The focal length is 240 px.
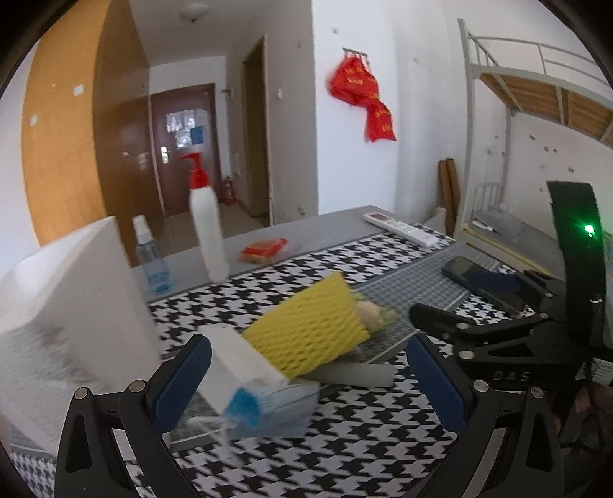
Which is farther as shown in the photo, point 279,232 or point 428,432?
point 279,232

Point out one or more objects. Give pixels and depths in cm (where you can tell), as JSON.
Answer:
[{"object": "yellow foam net", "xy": [307, 330]}, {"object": "white tissue pack", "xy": [241, 368], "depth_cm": 15.2}, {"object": "grey rolled cloth", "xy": [353, 374], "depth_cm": 20.0}, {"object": "blue face mask", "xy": [268, 406], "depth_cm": 11.0}]

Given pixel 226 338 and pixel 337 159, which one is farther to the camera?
pixel 337 159

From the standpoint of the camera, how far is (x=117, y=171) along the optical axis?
1.130 meters

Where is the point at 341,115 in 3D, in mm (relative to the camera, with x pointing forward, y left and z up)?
(1229, -204, 930)

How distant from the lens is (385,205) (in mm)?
1733

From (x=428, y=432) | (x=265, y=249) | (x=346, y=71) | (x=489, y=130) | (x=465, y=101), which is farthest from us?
(x=465, y=101)

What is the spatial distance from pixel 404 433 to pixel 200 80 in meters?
4.145

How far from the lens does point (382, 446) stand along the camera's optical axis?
0.468 feet

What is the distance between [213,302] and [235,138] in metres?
3.184

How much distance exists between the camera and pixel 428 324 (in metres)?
0.140

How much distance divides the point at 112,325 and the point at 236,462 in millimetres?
143

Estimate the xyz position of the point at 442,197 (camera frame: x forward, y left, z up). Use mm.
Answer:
(2083, -1389, 719)

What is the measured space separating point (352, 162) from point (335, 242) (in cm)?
117.2

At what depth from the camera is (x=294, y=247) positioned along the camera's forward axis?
448 millimetres

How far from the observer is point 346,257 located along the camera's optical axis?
406 millimetres

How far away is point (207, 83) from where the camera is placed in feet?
8.353

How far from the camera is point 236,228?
102.46 inches
